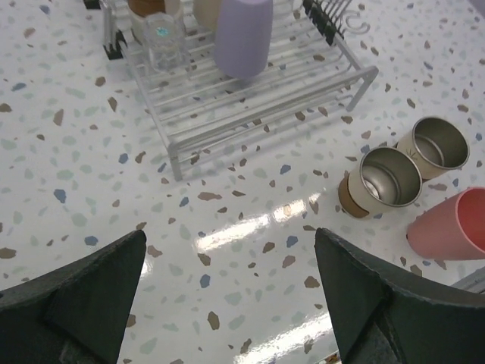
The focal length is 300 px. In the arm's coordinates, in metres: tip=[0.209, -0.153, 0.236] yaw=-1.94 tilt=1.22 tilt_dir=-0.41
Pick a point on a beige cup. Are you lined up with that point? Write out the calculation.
Beige cup: at (204, 14)
Going straight down, the gripper lands at: (219, 272)
Error right in the picture ≈ -0.034 m
Error up in the picture ≈ 0.351 m
Picture right, in the arm's axes = (cos(yaw), sin(yaw)) = (cos(-1.94), sin(-1.94)) = (-0.361, -0.933)
Picture up, in the arm's axes = (-sin(yaw), cos(yaw)) = (0.933, -0.361)
Move = error right × picture right + error up × picture up = -0.034 × (-0.361, -0.933) + 0.351 × (0.933, -0.361) = (0.340, -0.095) m
New position = tip + move = (0.209, -0.153) + (0.340, -0.095) = (0.549, -0.248) m
Length of the move = √(0.340² + (-0.095)²) = 0.353 m
Lined up (within 0.02 m)? 0.353 ≥ 0.02, so no
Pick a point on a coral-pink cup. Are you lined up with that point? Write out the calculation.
Coral-pink cup: at (449, 233)
Going straight down, the gripper lands at: (219, 272)
Error right in the picture ≈ 0.249 m
Error up in the picture ≈ 0.035 m
Picture right, in the arm's axes = (cos(yaw), sin(yaw)) = (cos(-1.94), sin(-1.94)) = (-0.361, -0.933)
Picture up, in the arm's axes = (-sin(yaw), cos(yaw)) = (0.933, -0.361)
Move = error right × picture right + error up × picture up = 0.249 × (-0.361, -0.933) + 0.035 × (0.933, -0.361) = (-0.057, -0.245) m
New position = tip + move = (0.209, -0.153) + (-0.057, -0.245) = (0.152, -0.398) m
Length of the move = √((-0.057)² + (-0.245)²) = 0.252 m
Lined up (within 0.02 m)? 0.252 ≥ 0.02, so no
